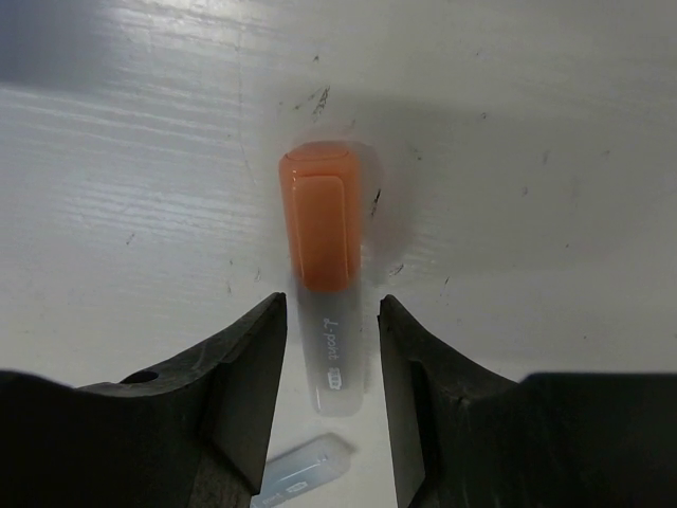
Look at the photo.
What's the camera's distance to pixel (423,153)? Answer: ~5.1 inches
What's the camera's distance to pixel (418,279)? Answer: ~6.1 inches
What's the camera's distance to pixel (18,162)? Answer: ~5.1 inches
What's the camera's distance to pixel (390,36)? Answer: ~4.4 inches
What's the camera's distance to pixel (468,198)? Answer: ~5.4 inches
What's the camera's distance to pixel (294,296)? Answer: ~6.3 inches
